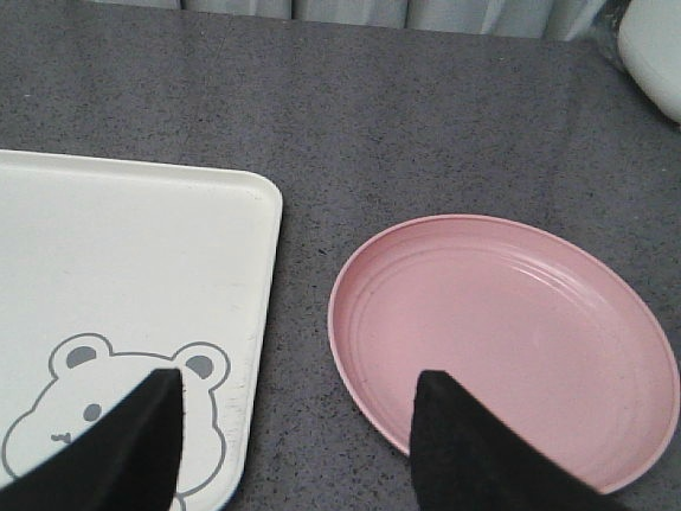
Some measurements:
**Question:** Suppose the gripper extends 13 centimeters forward. Do the fingertips end up short of the point level with the pink plate seen at (493, 301)? Format: JSON
**Answer:** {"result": true}

**Question:** The pink plate seen at (493, 301) is fixed in place; which horizontal direction should the tray seen at (82, 275) be shifted to reach it? Format: JSON
**Answer:** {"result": "right"}

